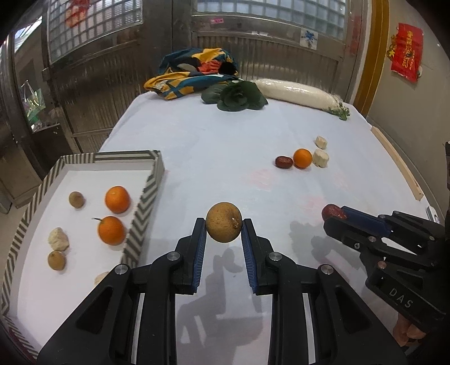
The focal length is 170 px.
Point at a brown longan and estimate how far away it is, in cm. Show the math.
Position in the image: (224, 226)
Opposite edges: (224, 202), (224, 243)
Apparent size = 243 - 202 = 41 px
Physical size ≈ 2.8 cm
Distance = focal length × physical size / apparent size = 170 × 2.8 / 41 = 11.6 cm
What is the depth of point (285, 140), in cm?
31.9
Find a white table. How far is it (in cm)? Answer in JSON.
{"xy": [225, 146], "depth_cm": 29.4}
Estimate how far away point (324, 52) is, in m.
0.466
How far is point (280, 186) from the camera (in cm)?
23.5
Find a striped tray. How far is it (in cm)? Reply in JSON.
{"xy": [146, 194], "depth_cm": 18.2}
